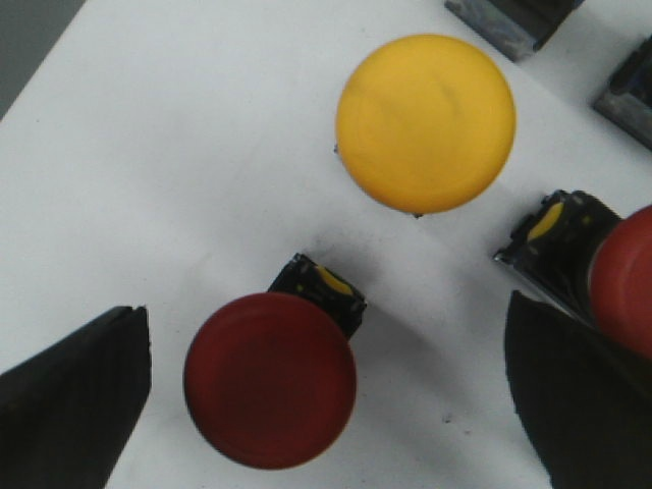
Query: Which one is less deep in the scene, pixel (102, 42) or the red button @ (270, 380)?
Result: The red button @ (270, 380).
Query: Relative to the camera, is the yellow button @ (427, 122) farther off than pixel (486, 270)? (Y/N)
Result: N.
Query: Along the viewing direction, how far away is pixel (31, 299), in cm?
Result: ~19.1cm.
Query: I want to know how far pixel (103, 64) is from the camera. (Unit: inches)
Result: ~7.4in.
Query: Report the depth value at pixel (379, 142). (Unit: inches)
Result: ~4.2in.
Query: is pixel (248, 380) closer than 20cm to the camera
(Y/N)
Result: Y.
